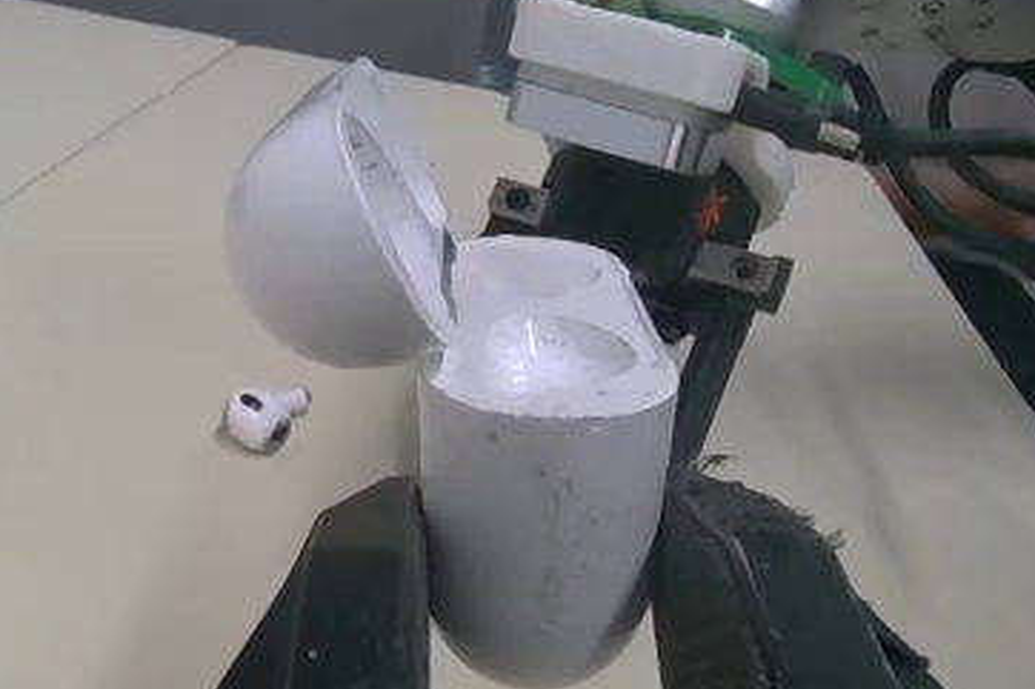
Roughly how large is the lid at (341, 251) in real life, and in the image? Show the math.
True size ≈ 2.2 cm
Edge pixels: (286, 119), (389, 364)
Apparent size = √((389 − 286)² + (364 − 119)²) = 266 px
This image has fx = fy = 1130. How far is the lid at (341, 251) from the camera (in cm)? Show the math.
Distance = focal length × true size / apparent size = 1130 × 2.2 / 266 = 9.3 cm
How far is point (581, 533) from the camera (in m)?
0.08
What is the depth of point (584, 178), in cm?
26.4
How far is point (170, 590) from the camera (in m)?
0.25
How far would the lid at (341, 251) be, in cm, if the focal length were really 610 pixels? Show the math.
Distance = focal length × true size / apparent size = 610 × 2.2 / 266 = 5.0 cm
